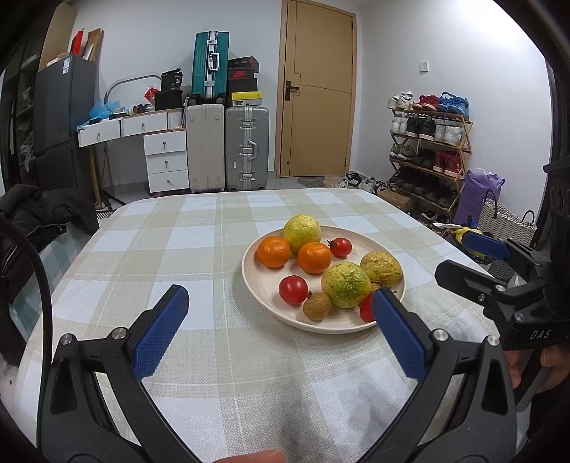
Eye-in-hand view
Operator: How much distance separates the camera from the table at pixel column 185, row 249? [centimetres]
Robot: Approximately 34.2 centimetres
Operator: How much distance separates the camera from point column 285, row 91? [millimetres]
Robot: Approximately 2119 millimetres
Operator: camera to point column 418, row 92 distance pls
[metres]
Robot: Approximately 1.530 metres
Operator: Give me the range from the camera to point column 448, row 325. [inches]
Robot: Approximately 7.8 inches
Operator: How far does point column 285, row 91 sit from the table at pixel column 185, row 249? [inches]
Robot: Approximately 92.2 inches
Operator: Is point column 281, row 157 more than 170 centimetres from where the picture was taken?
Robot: Yep
